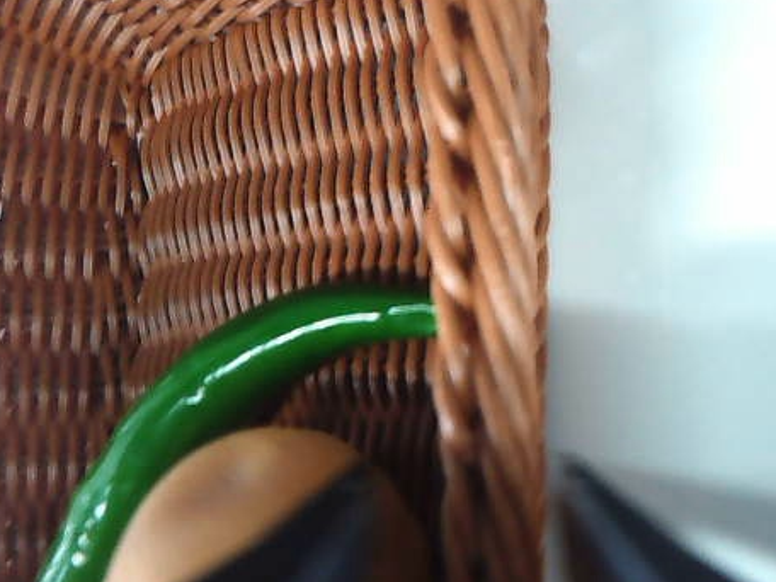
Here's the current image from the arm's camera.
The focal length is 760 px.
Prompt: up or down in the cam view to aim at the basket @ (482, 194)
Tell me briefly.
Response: In image space, the end effector points at the basket @ (482, 194) after moving up.

